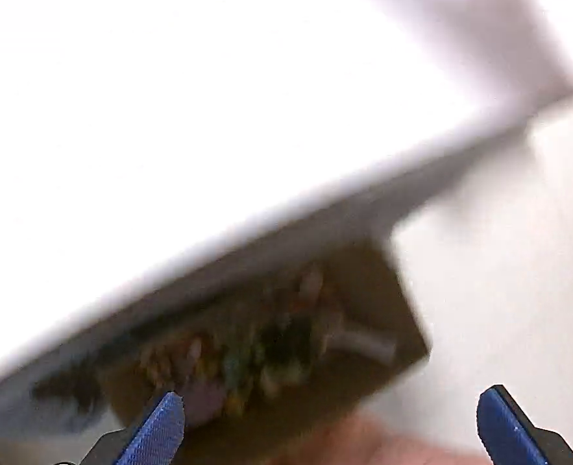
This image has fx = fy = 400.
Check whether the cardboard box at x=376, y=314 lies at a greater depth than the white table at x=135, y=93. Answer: Yes
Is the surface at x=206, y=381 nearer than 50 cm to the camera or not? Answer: No
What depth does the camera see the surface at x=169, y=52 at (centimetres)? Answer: Approximately 12.0 cm.
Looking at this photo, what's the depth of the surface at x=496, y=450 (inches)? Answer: Estimated at 3.3 in.
